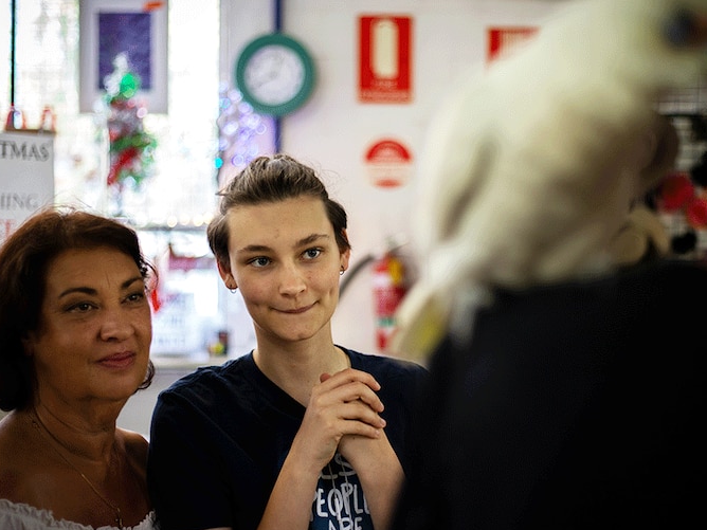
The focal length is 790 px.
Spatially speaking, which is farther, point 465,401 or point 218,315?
point 218,315

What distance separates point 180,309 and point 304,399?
285 cm

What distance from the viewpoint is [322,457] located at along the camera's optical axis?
1.47 metres

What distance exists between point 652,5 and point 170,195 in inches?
165

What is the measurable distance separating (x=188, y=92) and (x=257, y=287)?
3.28 m

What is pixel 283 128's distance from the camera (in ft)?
15.1

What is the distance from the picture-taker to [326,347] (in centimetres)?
173

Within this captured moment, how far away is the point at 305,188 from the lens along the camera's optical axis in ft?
5.71

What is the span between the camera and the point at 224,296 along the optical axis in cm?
453

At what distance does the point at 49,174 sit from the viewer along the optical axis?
3.22 metres

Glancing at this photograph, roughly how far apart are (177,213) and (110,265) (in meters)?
2.90

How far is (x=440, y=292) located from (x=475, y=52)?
423cm

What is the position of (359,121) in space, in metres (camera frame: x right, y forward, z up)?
(0.03, 4.61, 0.84)

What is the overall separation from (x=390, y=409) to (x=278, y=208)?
19.6 inches

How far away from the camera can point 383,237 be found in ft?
15.1

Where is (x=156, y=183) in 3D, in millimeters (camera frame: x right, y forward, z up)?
(-1140, 4573, 471)

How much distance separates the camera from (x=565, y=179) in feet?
1.98

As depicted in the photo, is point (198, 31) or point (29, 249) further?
point (198, 31)

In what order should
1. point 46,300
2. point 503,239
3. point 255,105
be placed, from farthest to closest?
point 255,105 → point 46,300 → point 503,239

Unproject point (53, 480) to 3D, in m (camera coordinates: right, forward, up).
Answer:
(-0.61, 1.62, -0.44)

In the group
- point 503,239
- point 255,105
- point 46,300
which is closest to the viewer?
point 503,239

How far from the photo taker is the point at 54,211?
6.00 ft

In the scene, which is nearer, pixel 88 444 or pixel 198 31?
pixel 88 444
